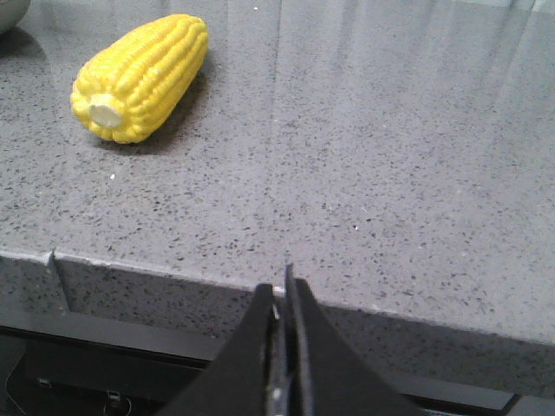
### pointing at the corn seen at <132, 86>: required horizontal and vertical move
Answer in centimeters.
8.0 centimetres to the left, 4.6 centimetres up.

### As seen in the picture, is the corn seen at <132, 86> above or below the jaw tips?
Above.

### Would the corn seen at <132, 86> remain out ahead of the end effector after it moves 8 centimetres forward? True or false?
True.

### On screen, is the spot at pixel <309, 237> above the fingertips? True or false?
True.

